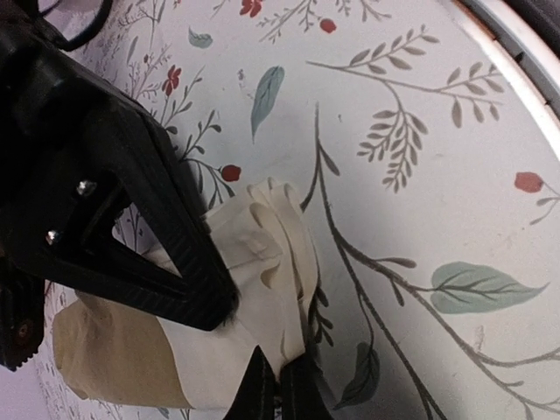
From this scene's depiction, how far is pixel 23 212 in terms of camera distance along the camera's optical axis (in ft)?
0.228

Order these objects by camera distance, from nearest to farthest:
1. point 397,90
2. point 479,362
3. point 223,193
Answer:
point 479,362 < point 397,90 < point 223,193

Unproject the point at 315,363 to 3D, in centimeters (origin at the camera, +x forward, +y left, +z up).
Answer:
(9.1, -1.3, -5.3)

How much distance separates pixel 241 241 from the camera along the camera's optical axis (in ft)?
0.344

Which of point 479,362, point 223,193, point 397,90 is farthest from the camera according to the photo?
point 223,193

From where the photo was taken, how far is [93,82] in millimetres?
65

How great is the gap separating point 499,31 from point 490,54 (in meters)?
0.036

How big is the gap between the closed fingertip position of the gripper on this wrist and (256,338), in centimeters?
1.0

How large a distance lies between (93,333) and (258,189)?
158 millimetres

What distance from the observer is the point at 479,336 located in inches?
2.52

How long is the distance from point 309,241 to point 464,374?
0.213 ft

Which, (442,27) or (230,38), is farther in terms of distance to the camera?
(230,38)

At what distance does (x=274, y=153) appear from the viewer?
4.22 inches

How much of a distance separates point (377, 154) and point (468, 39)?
0.049m

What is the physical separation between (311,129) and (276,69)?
3.2cm

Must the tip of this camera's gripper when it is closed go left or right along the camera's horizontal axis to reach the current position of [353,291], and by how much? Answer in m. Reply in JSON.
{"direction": "right", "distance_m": 0.023}

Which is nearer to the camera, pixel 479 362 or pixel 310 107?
pixel 479 362

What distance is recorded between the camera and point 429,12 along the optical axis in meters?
0.077

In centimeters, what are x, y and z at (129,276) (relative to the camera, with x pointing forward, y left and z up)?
(9.2, 5.1, -2.4)

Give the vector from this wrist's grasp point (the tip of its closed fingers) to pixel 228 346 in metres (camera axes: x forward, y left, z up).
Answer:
(0.008, 0.019, -0.001)

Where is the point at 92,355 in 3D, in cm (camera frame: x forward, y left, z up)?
(15.9, 12.6, -10.2)

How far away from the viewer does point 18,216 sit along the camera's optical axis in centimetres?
6.9

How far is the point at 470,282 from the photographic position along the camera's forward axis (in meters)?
0.068

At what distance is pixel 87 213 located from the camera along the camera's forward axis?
8.4cm

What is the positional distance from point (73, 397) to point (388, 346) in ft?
1.197

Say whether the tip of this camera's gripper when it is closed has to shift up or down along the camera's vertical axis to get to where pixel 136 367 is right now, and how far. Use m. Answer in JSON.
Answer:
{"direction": "down", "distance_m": 0.036}
